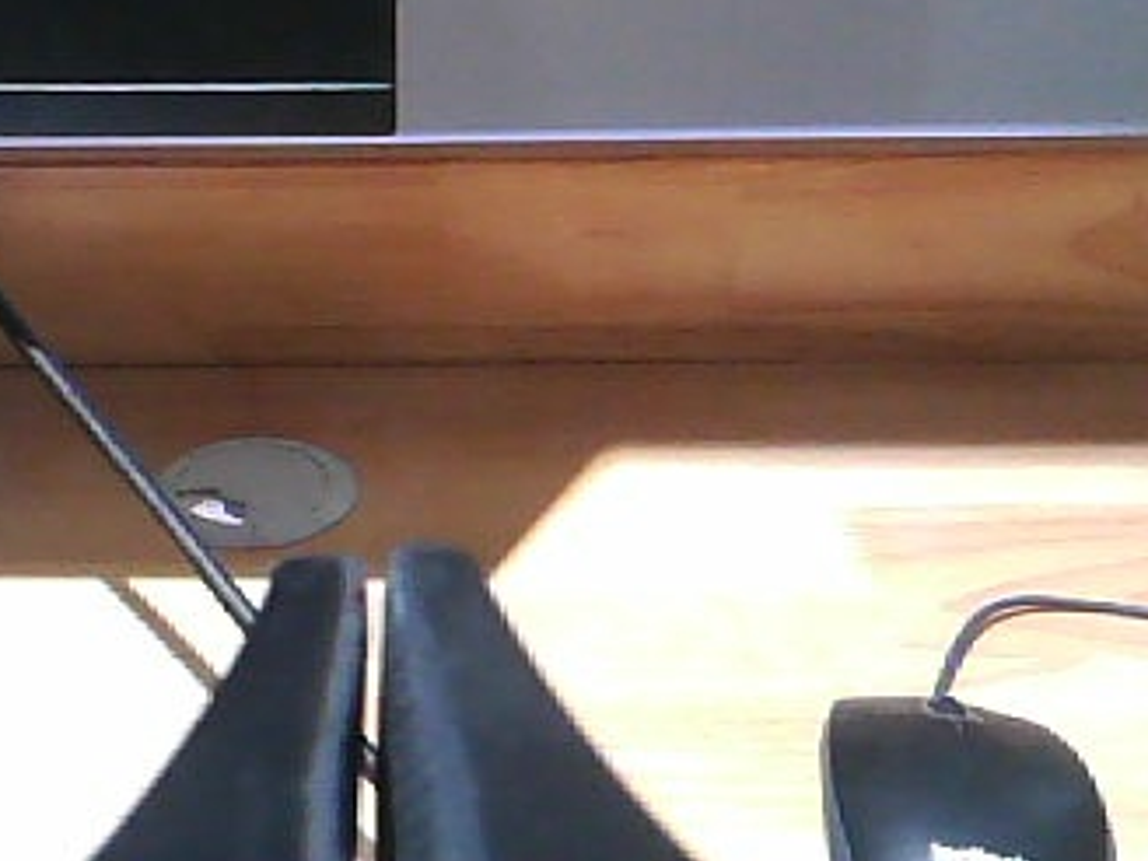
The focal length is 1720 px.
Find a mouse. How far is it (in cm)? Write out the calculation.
Position in the image: (971, 845)
Edge pixels: (829, 854), (1108, 825)
Apparent size = sqrt((1108 - 829)^2 + (854 - 825)^2) = 281 px
True size: about 6.1 cm
Distance from the camera = focal length * true size / apparent size = 1720 * 6.1 / 281 = 37.3 cm
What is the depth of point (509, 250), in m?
0.636
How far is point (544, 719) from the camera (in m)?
0.093
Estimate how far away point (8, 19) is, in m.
0.424
